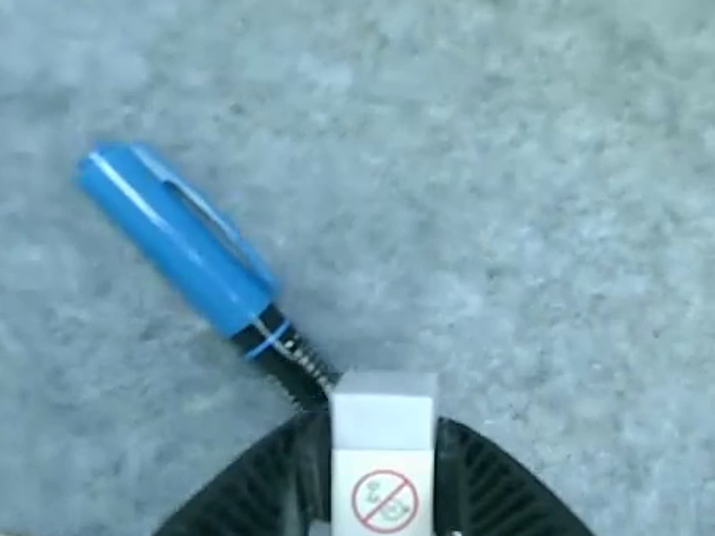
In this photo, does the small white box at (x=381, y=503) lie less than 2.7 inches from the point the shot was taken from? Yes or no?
no
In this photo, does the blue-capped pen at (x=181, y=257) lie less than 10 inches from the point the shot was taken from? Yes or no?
yes
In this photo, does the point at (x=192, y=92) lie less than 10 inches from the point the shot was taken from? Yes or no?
yes
